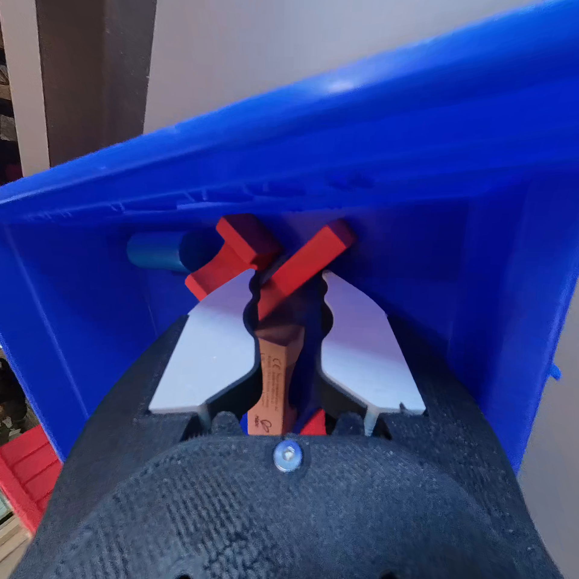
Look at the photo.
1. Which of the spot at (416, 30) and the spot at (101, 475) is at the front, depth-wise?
the spot at (101, 475)
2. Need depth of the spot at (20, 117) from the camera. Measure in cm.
roughly 25.5 cm
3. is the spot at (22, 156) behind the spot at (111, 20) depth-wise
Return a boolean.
true
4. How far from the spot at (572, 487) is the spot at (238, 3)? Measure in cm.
roughly 30.2 cm
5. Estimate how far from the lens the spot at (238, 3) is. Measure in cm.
roughly 12.6 cm
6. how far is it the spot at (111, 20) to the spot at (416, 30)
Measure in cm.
roughly 20.1 cm
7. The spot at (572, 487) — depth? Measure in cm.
roughly 12.3 cm
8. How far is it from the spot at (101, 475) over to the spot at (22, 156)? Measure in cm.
roughly 40.1 cm
